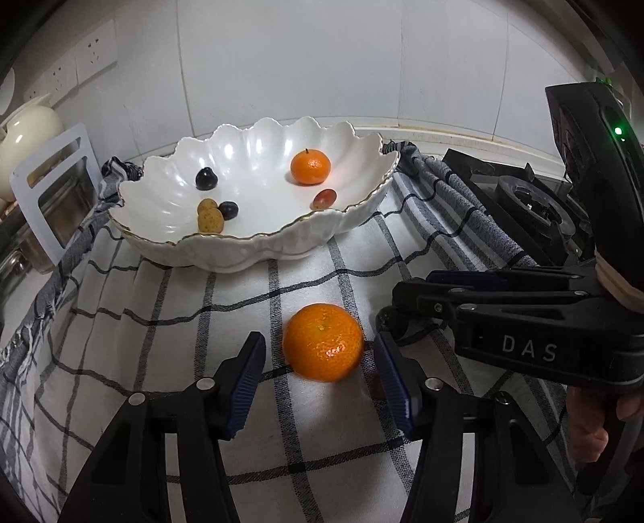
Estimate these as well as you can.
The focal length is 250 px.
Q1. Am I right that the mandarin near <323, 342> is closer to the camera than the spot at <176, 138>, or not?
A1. yes

